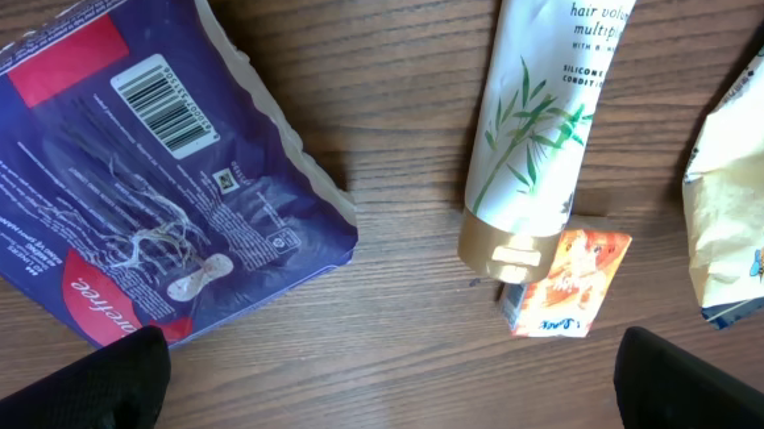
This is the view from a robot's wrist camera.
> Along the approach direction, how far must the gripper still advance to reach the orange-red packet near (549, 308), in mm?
127 mm
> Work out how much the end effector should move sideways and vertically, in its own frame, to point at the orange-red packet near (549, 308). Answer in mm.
98 mm right; 96 mm down
